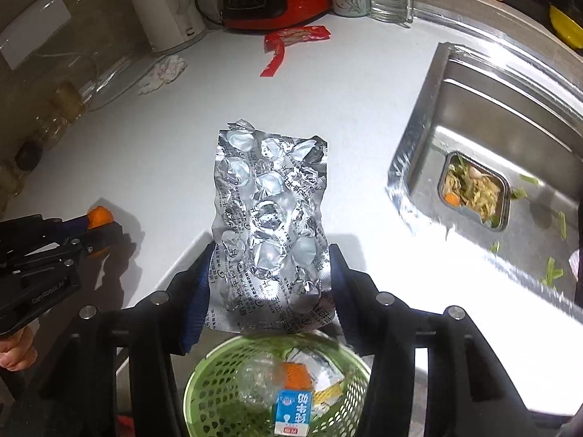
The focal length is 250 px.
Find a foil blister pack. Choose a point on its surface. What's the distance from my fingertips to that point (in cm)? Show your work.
Where the fingertips would meet: at (273, 256), depth ≈ 12.9 cm
Foil blister pack: at (270, 229), depth ≈ 12.0 cm
Forward = object depth - fingertip depth = 12.0 - 12.9 = -0.9 cm
Right of the fingertips ≈ -0.1 cm
Down from the fingertips ≈ -1.6 cm
Straight-line distance = √(forward² + right² + down²) = √((-0.9)² + (-0.1)² + (-1.6)²) = 1.8 cm
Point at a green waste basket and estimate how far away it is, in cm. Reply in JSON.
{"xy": [207, 388], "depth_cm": 27.9}
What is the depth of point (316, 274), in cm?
10.5
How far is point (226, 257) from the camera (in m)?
0.117
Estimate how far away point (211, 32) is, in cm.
52.5
